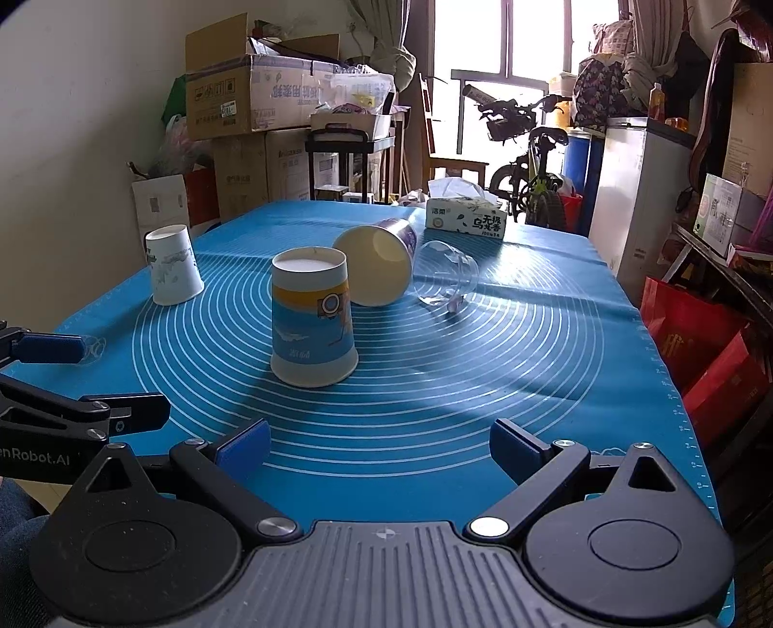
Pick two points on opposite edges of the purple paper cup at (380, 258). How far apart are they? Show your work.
Physical size ≈ 7.8 cm
Opposite edges: (369, 225), (395, 301)
Size in pixels = √((395 - 369)² + (301 - 225)²) = 80 px
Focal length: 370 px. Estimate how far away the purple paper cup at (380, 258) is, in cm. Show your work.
Depth = focal length × physical size / size in pixels = 370 × 7.8 / 80 = 36.1 cm
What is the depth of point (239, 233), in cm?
57.1
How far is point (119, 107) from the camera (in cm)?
86.3
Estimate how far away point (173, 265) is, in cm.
35.0
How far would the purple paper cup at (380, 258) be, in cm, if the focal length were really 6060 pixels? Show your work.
Depth = focal length × physical size / size in pixels = 6060 × 7.8 / 80 = 590.9 cm
